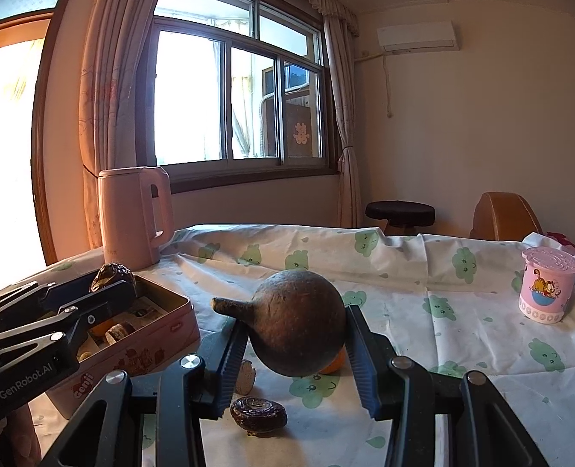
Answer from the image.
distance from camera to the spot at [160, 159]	1.28 meters
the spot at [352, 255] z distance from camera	0.43 meters
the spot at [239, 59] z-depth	1.56 meters
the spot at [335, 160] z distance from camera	2.40 meters
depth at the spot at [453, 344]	0.22 meters
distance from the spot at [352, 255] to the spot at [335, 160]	2.13 meters
